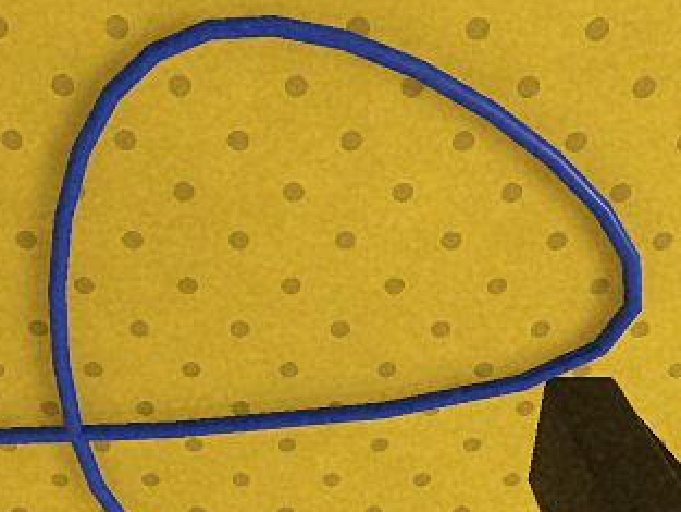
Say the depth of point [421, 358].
185 millimeters
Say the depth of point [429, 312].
179 millimeters
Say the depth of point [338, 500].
204 millimeters
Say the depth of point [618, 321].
181 millimeters
